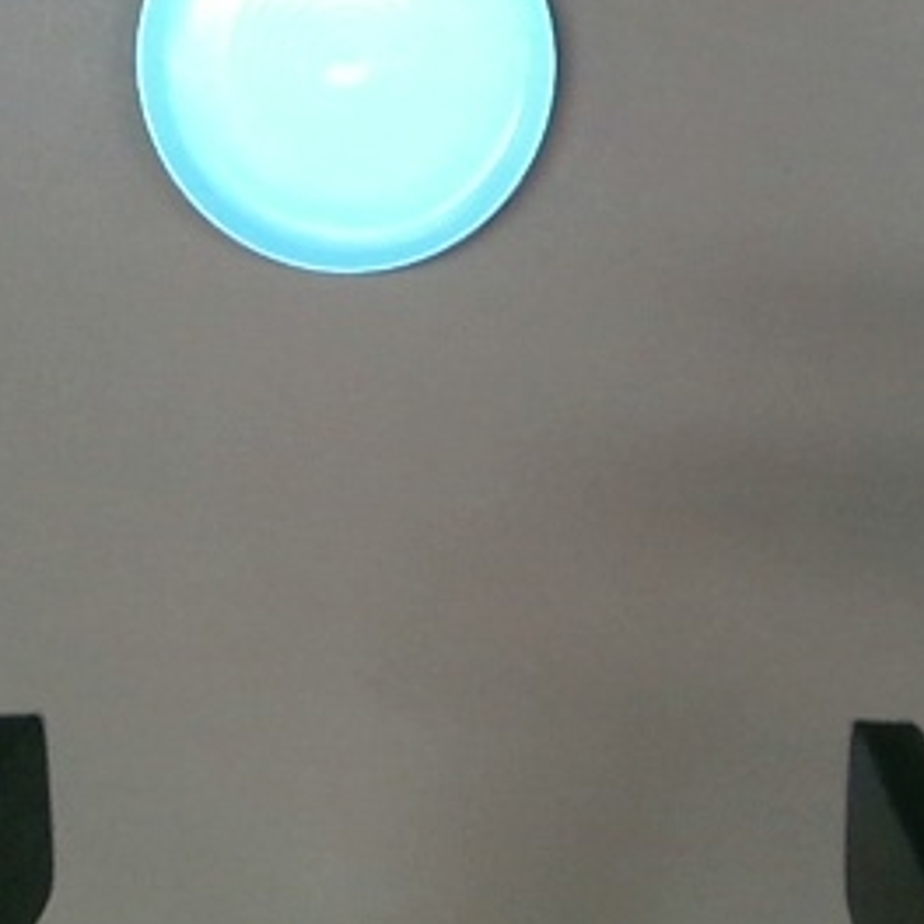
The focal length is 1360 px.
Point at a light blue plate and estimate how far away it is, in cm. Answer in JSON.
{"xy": [348, 22], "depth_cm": 60.4}
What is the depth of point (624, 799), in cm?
66.8
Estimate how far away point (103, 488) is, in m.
0.644
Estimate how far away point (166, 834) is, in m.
0.670
